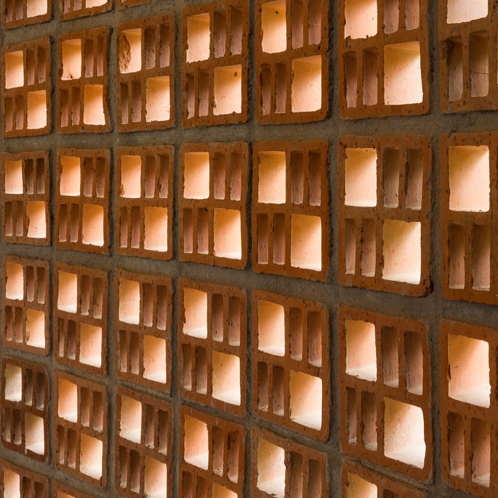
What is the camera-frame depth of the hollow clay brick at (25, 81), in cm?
143.1
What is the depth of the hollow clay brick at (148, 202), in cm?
121.7
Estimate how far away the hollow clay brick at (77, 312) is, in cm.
133.3
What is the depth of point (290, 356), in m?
1.029
